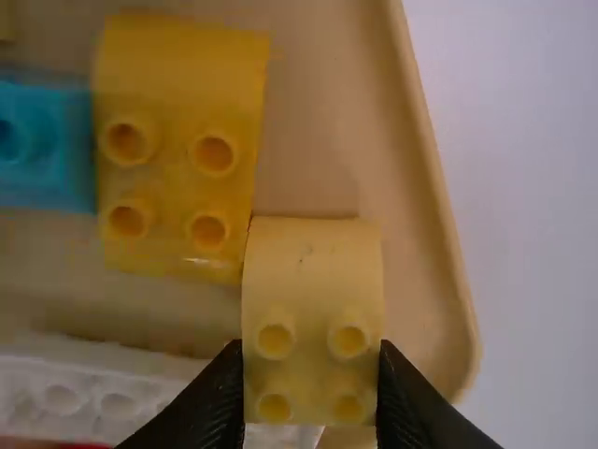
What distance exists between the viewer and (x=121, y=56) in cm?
6.7

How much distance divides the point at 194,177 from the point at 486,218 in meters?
0.084

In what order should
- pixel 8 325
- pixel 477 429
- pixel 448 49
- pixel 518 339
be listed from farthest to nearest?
pixel 518 339, pixel 8 325, pixel 448 49, pixel 477 429

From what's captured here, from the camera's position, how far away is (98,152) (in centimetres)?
7.0

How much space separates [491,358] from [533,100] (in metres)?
0.090

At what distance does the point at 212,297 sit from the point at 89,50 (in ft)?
0.231

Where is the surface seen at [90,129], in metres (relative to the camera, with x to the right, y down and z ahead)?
(-0.040, -0.018, 0.067)

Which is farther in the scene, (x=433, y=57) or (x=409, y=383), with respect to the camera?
(x=433, y=57)

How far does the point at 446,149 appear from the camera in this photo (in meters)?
0.099

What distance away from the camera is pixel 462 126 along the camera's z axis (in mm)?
97

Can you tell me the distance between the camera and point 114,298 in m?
0.108

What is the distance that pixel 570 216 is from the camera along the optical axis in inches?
4.34

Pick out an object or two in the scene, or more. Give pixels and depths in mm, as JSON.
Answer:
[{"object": "yellow block", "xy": [313, 257], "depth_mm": 84}]

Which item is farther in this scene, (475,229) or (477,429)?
(475,229)

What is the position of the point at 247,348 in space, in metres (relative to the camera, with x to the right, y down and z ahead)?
(-0.013, 0.027, 0.082)

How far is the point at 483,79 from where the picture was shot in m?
0.092

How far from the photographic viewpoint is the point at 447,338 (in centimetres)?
12.1

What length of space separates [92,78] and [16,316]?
83 millimetres
